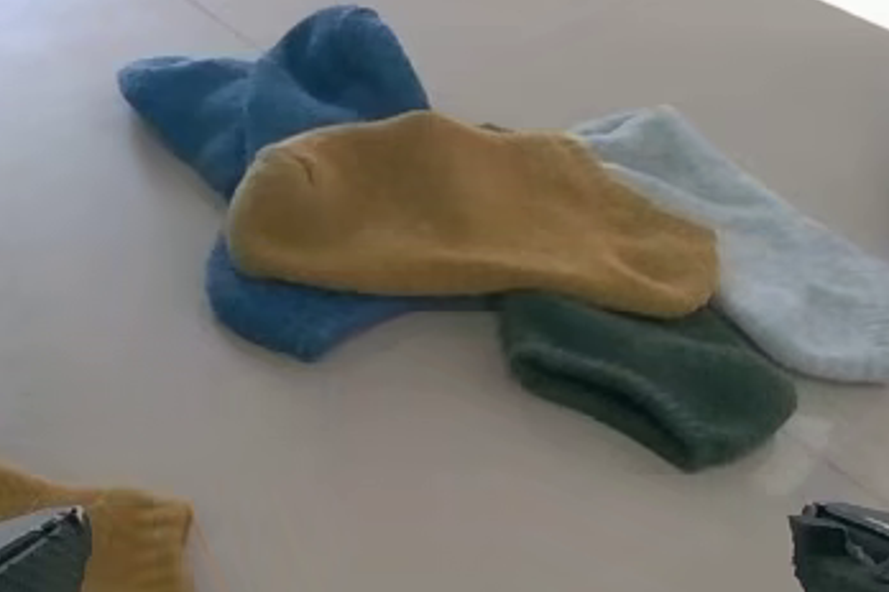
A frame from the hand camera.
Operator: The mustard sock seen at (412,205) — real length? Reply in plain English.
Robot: In real life, the mustard sock seen at (412,205) is about 6.5 inches long.
